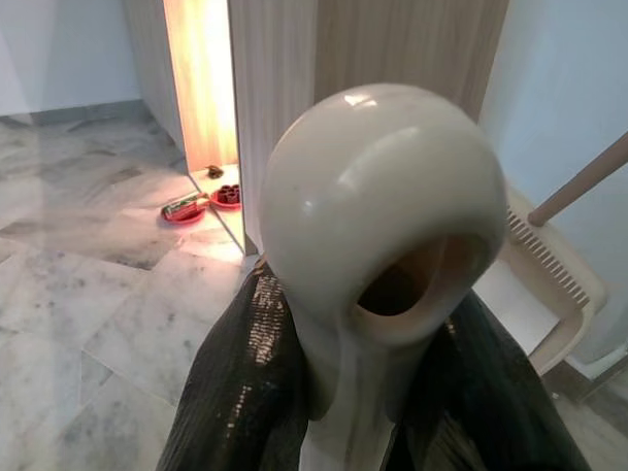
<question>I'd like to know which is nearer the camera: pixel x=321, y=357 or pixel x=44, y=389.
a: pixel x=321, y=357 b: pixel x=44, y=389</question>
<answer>a</answer>
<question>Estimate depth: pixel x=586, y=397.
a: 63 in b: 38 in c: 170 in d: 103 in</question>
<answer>b</answer>
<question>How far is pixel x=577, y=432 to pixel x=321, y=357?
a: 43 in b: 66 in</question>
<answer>a</answer>
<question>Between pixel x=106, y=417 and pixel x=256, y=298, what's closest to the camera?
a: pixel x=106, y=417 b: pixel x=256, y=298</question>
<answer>b</answer>
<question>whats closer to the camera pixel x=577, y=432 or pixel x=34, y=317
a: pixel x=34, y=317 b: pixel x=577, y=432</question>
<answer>b</answer>
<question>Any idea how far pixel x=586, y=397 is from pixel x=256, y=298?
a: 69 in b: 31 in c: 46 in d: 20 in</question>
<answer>c</answer>
